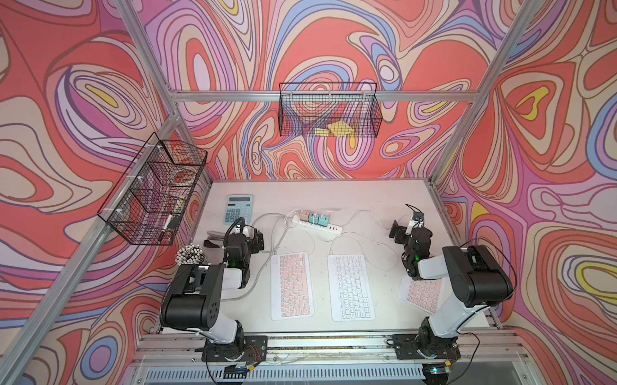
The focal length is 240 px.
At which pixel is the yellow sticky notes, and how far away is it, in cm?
(340, 128), 92.6 cm
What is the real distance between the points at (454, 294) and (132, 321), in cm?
92.1
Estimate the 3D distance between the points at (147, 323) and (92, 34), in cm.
87.0
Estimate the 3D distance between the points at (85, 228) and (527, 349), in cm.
131.9
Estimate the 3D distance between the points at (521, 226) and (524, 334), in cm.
33.9
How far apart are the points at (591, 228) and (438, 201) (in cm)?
63.6
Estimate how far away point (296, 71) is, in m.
0.869
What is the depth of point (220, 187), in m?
1.242
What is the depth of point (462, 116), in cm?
99.8
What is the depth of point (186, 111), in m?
0.973
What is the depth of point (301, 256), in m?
0.955
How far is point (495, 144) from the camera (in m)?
0.850
